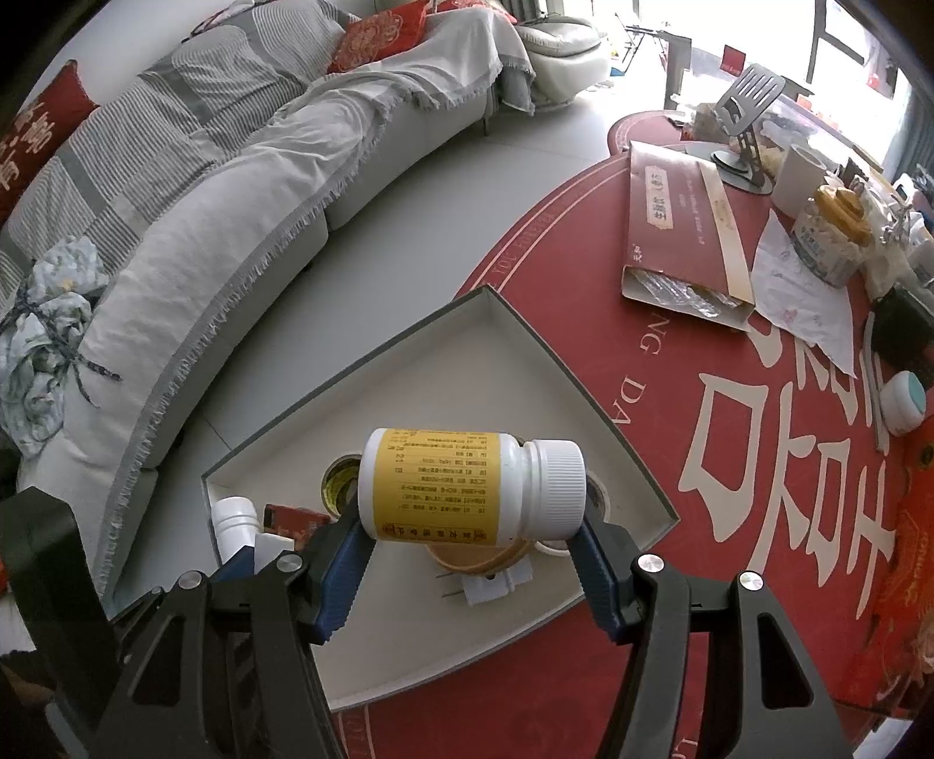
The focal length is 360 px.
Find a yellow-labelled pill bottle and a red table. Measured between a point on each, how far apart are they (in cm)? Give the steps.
Yellow-labelled pill bottle: at (467, 485), depth ≈ 9.0 cm
Red table: at (730, 467), depth ≈ 20.7 cm
Difference across the image ≈ 19.0 cm
Depth difference = 20.7 - 9.0 = 11.7 cm
Total distance = sqrt(difference across the image^2 + depth difference^2) = sqrt(19.0^2 + 11.7^2) = 22.3 cm
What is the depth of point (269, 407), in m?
0.84
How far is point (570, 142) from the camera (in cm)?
117.7
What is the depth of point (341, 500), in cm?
22.6
